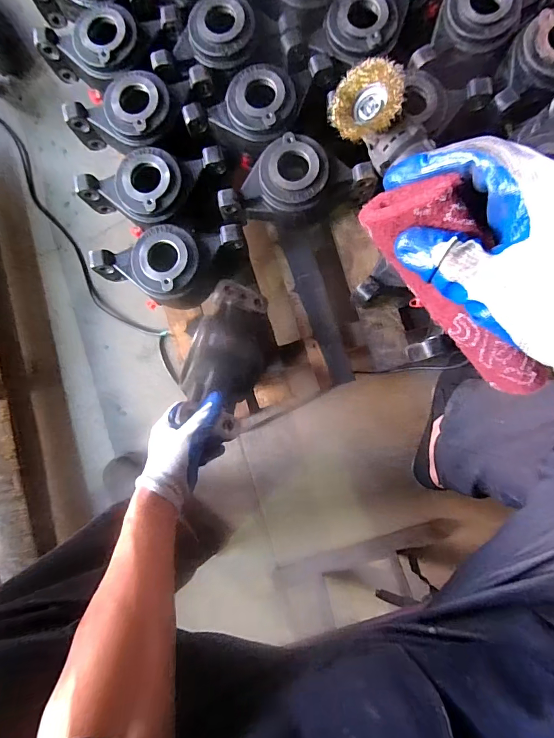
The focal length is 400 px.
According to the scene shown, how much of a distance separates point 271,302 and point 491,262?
0.564 metres

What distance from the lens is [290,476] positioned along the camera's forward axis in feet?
2.465

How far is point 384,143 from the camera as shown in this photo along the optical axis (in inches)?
20.74

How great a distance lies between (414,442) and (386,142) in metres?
0.496

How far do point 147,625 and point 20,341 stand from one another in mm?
660

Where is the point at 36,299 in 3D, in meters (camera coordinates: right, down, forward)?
(-0.480, -0.138, 0.796)

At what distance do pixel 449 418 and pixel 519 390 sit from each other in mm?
361

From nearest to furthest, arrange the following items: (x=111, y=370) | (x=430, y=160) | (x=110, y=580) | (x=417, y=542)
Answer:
(x=430, y=160)
(x=110, y=580)
(x=417, y=542)
(x=111, y=370)

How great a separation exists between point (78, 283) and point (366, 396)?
606mm

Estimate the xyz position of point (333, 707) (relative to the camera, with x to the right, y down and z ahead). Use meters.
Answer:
(0.039, 0.235, 0.276)

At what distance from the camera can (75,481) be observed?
790 mm

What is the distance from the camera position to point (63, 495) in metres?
0.779

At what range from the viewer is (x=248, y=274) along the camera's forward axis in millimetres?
677

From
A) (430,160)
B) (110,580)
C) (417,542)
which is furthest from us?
(417,542)

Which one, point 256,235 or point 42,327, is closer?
point 256,235

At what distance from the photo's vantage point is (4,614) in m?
0.357

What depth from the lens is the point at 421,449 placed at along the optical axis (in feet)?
2.339

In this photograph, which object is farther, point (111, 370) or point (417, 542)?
point (111, 370)

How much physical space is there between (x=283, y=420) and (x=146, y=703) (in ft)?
1.609

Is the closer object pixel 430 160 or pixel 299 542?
pixel 430 160

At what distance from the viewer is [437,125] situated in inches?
22.48

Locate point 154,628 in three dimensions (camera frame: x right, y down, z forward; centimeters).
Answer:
(-10.6, 22.4, 34.5)

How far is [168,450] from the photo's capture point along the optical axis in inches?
18.79
